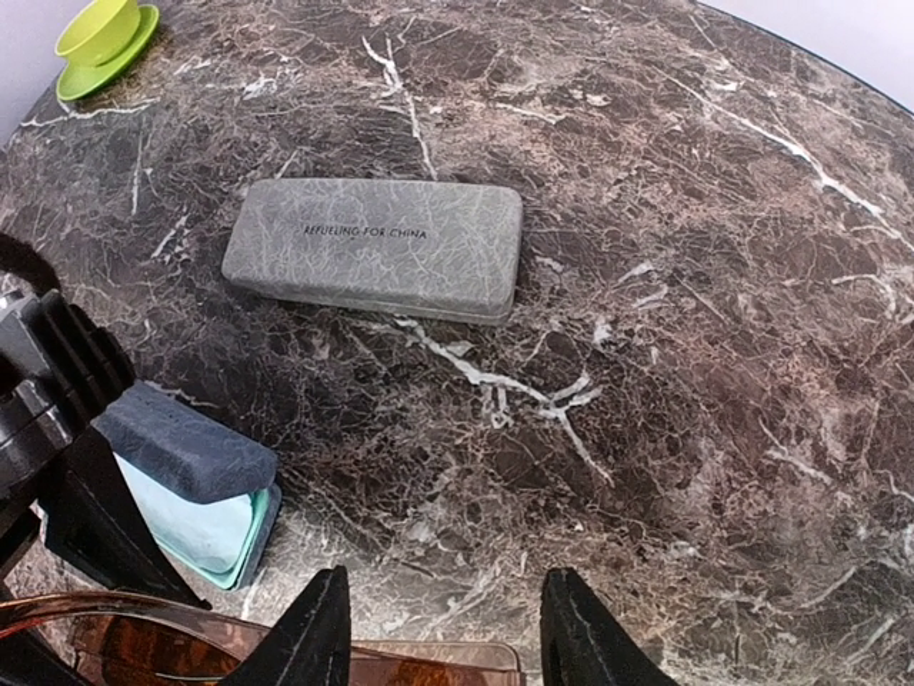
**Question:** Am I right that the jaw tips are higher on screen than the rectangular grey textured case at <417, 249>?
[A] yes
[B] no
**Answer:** [B] no

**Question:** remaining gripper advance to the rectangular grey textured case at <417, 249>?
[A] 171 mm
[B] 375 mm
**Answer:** [A] 171 mm

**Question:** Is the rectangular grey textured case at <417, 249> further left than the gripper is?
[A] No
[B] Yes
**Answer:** [B] Yes

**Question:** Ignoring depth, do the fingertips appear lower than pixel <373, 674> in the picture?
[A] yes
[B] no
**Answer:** [B] no

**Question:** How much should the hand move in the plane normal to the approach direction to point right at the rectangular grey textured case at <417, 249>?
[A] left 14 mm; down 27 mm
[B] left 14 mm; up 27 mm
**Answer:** [B] left 14 mm; up 27 mm

